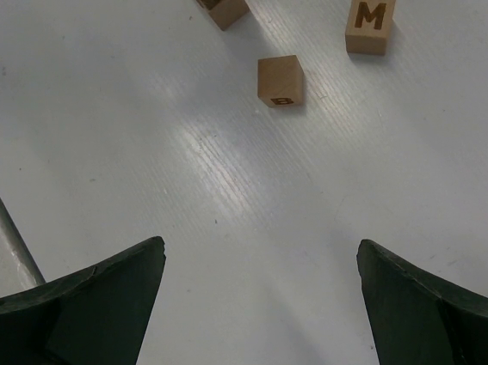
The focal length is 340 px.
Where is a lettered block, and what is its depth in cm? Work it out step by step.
Position in the image: (371, 16)
Opposite edges: (347, 22), (390, 29)
Apparent span = sqrt((390 - 347)^2 + (29 - 22)^2) = 44 px
Real span ≈ 3.0 cm
Depth = focal length * real span / apparent span = 340 * 3.0 / 44 = 23.2 cm
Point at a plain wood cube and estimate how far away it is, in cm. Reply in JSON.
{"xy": [224, 15], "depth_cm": 27.5}
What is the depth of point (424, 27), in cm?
25.0
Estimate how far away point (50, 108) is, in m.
0.342
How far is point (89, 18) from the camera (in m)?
0.328
